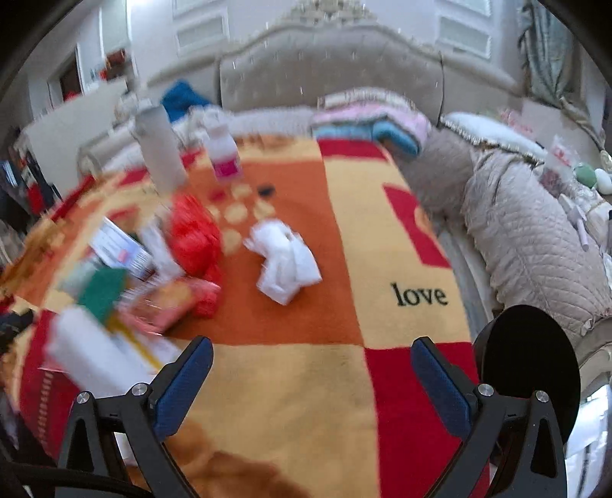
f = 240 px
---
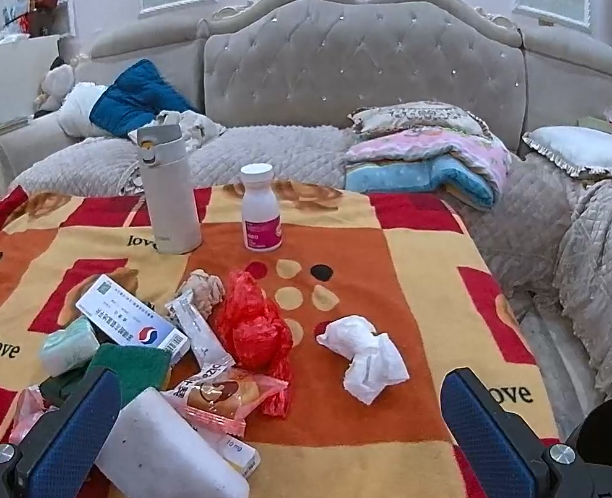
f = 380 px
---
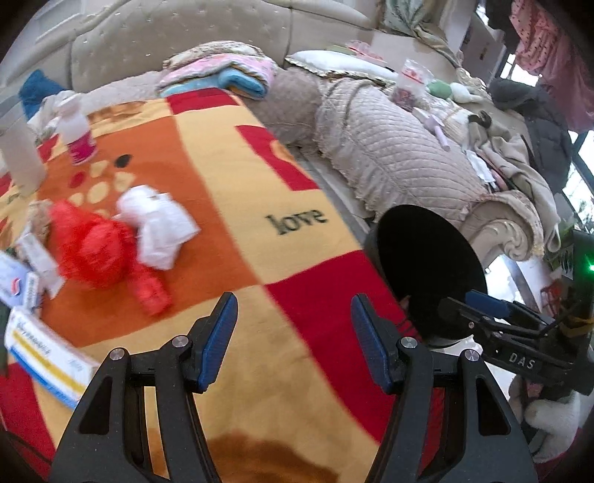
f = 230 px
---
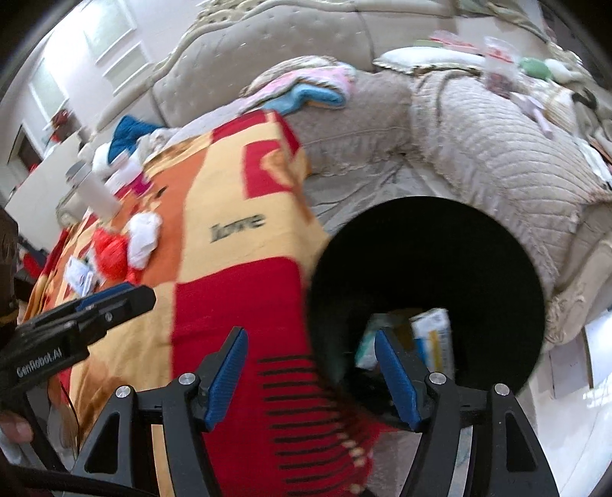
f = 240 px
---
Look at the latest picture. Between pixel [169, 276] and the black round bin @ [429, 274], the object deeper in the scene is the black round bin @ [429, 274].
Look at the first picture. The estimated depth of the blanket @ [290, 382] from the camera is 15.3 cm.
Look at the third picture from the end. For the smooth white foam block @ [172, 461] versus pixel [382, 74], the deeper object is pixel [382, 74].
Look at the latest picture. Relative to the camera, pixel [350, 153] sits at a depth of 96.5 cm.
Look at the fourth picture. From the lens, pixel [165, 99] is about 108.5 cm away.
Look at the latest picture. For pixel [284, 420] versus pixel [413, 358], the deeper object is pixel [284, 420].
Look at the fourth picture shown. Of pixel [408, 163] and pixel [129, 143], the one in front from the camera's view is pixel [408, 163].
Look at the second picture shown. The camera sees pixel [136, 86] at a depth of 160.9 cm.
